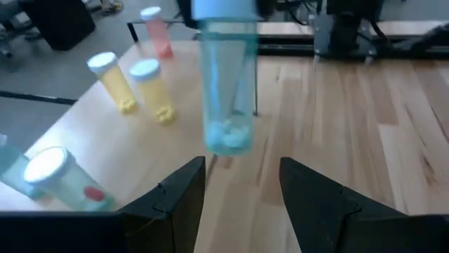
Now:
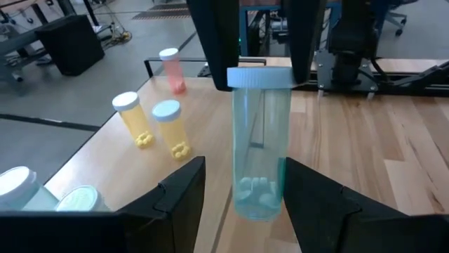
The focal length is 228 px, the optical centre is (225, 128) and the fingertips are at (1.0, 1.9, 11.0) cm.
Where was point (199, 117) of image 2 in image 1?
[187, 81]
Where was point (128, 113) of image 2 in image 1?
[107, 76]
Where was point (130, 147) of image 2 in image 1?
[113, 113]
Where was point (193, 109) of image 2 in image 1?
[180, 73]
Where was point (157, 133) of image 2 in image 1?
[139, 97]
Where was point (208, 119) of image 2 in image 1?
[194, 82]
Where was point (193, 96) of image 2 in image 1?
[181, 60]
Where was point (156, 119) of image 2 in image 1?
[135, 79]
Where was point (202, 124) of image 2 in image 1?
[188, 87]
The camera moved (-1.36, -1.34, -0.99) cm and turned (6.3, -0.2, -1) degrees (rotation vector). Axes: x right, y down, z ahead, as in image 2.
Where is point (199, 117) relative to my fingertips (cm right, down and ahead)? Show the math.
In image 1: (187, 81)
Lens distortion: small
Corrected for the turn = (187, 81) rotated by (-6.3, 0.2, 1) degrees = (189, 106)
Shift in y = 106 - 117 = -11 px
Pixels from centre = 106 - 128 = -22 px
Depth = (focal length * move down - pixels from centre * move ahead) / shift = (228 * (-1.34) - (-22) * (-0.99)) / (-11) = (-305.52 - 21.78) / (-11) = -327.3 / (-11) = 29.8 cm
Right of the camera = (x - centre x) * depth / focal length = (199 - 225) * 29.8 / 228 = -3.4 cm
Down from the camera = (y - centre y) * depth / focal length = (117 - 128) * 29.8 / 228 = -1.4 cm
Offset = (right, down, depth) - fingertips = (-3.4, -1.4, 29.8) - (1.0, 1.9, 11.0) = (-4.4, -3.3, 18.8) cm
Between the fingers? no
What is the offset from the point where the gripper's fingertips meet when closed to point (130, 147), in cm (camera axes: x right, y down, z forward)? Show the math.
In image 1: (113, 113)
Lens distortion: small
Corrected for the turn = (113, 113) rotated by (-6.3, 0.2, 1) degrees = (114, 136)
Shift in x = 114 - 130 = -16 px
Pixels from centre = 114 - 225 = -111 px
Depth = (focal length * move right - pixels from centre * move ahead) / shift = (228 * (-1.36) - (-111) * (-0.99)) / (-16) = (-310.08 - 109.89) / (-16) = -419.97 / (-16) = 26.2 cm
Right of the camera = (x - centre x) * depth / focal length = (130 - 225) * 26.2 / 228 = -10.9 cm
Down from the camera = (y - centre y) * depth / focal length = (147 - 128) * 26.2 / 228 = 2.2 cm
Offset = (right, down, depth) - fingertips = (-10.9, 2.2, 26.2) - (1.0, 1.9, 11.0) = (-11.9, 0.3, 15.2) cm
Between the fingers? no
